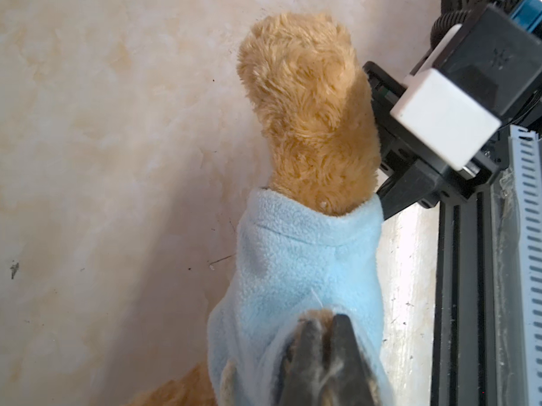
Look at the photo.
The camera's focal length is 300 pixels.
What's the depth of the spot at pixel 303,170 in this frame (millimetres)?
140 mm.
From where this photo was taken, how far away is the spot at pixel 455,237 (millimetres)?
322 mm.
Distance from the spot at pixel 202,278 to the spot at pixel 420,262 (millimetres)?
230 mm.
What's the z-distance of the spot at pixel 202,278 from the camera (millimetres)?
324 mm.
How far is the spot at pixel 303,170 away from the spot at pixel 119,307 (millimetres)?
259 mm.
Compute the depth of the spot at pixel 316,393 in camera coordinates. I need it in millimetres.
67 mm.
